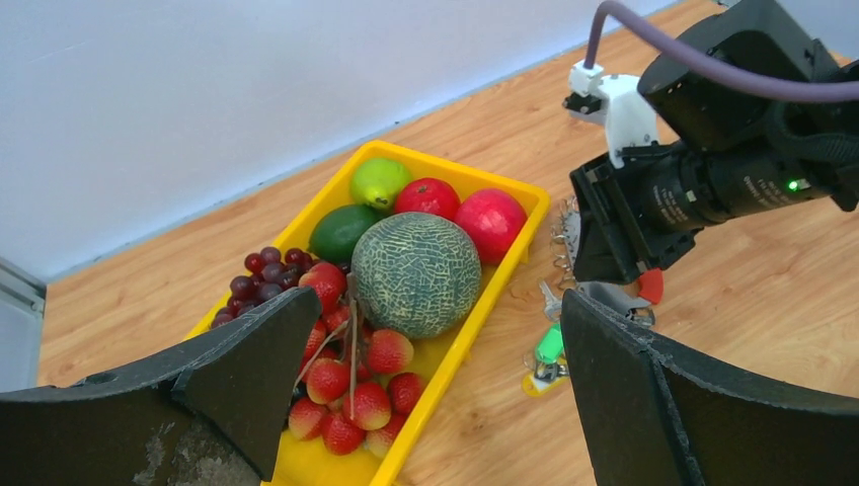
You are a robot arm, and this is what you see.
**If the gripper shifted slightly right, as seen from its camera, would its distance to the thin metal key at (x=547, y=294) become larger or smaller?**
Smaller.

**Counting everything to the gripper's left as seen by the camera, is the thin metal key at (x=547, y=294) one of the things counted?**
No.

